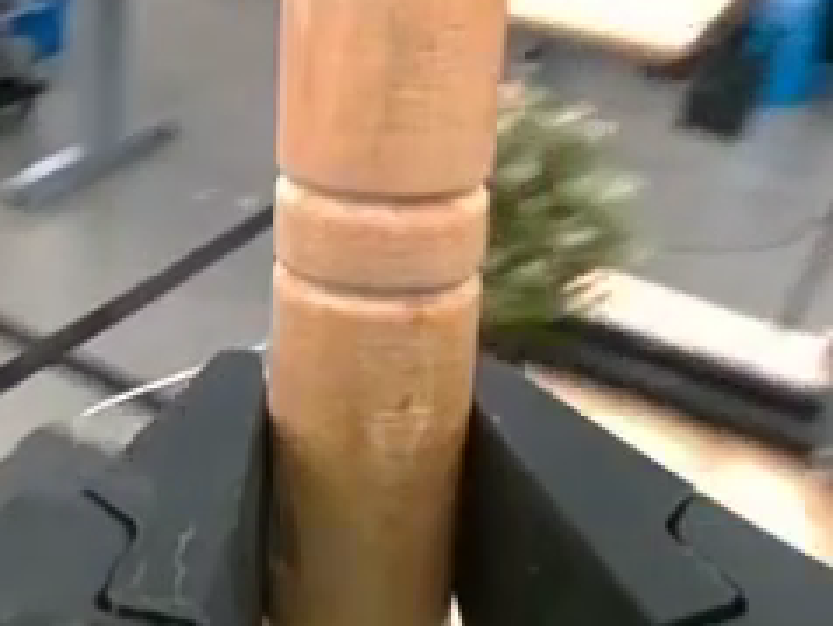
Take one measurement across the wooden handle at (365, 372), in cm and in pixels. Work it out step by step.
Actual span ≈ 1.5 cm
Edges: (271, 367), (470, 379)
Span in pixels = √((470 - 271)² + (379 - 367)²) = 199 px
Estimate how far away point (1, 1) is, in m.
3.343
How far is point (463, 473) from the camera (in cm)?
9.0
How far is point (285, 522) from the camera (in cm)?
9.1
